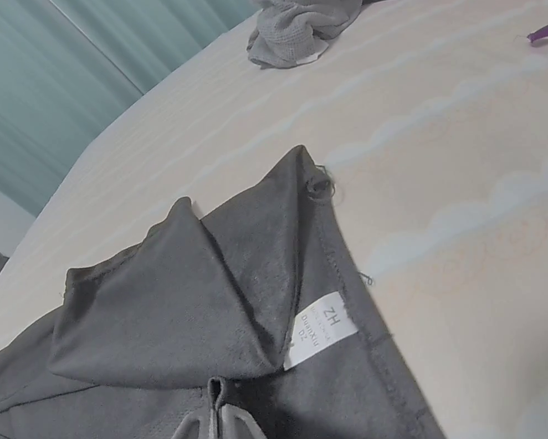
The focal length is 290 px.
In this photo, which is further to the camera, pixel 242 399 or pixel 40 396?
pixel 40 396

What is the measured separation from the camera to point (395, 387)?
0.081 meters

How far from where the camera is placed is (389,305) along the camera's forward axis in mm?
102

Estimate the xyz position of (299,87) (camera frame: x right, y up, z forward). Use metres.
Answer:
(0.027, 0.124, 0.269)

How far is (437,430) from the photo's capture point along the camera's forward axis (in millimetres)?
67

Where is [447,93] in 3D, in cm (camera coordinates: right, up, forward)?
(10.7, 7.7, 16.2)

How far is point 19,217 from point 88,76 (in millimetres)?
1474

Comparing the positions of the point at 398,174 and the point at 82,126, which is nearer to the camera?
the point at 398,174

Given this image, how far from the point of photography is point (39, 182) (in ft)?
6.013

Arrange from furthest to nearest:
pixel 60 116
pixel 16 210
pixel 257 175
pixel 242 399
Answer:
1. pixel 16 210
2. pixel 60 116
3. pixel 257 175
4. pixel 242 399

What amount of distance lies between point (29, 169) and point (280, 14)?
2.391m

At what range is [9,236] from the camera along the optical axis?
1.742 metres

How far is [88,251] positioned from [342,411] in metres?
0.319

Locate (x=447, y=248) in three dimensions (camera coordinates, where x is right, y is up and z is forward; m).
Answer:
(0.067, -0.009, 0.105)

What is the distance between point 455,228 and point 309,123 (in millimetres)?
136

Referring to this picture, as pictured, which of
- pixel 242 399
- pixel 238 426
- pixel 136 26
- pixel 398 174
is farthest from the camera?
pixel 136 26

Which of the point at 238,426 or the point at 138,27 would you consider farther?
the point at 138,27

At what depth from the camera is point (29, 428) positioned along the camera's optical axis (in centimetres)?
13.2

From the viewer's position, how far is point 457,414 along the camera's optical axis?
0.068 metres

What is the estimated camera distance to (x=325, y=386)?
0.091 metres

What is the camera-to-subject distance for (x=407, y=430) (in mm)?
70

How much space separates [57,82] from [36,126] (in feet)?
1.298

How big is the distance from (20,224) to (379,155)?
9.189 feet
